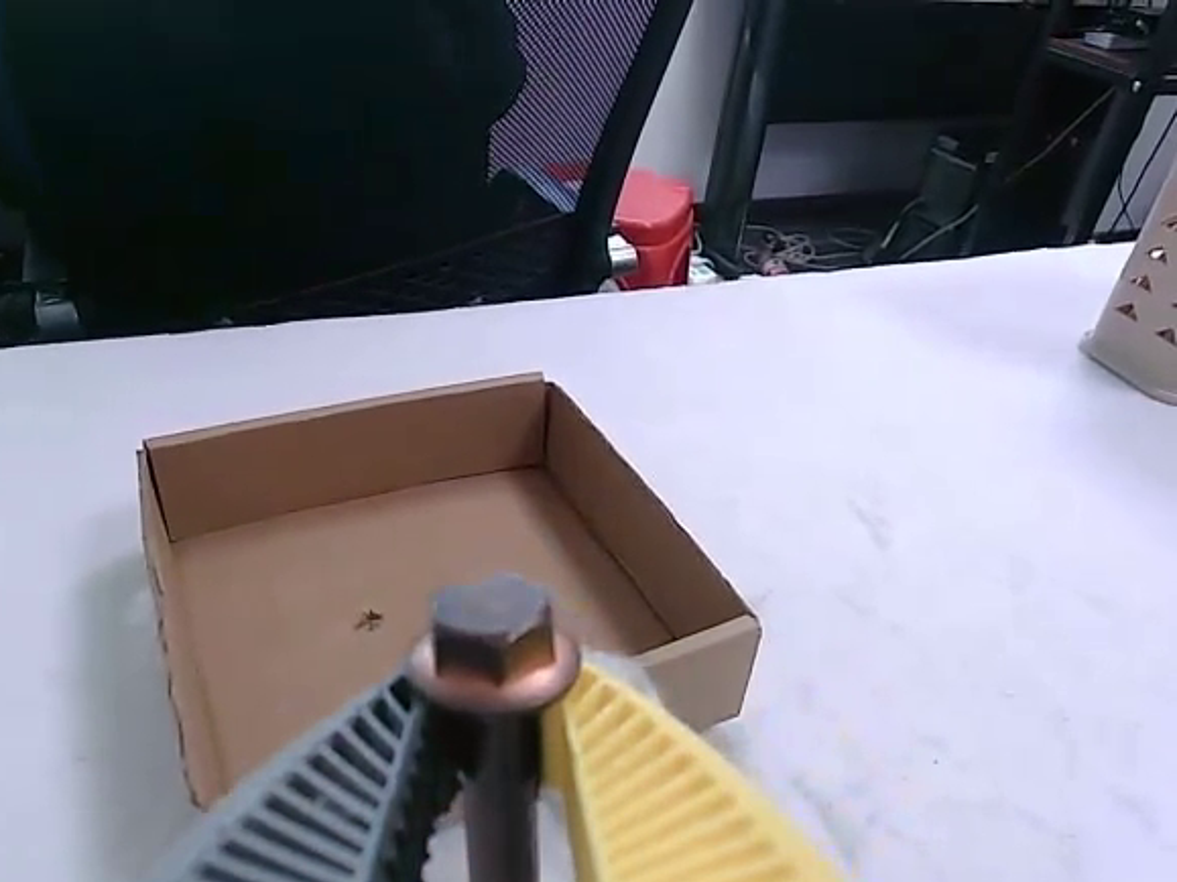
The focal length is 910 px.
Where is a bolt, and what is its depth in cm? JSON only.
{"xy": [492, 628], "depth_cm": 10.7}
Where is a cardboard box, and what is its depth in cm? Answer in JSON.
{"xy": [303, 533], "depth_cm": 34.5}
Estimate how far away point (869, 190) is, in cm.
237.8
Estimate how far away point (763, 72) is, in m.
2.00
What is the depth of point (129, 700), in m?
0.28
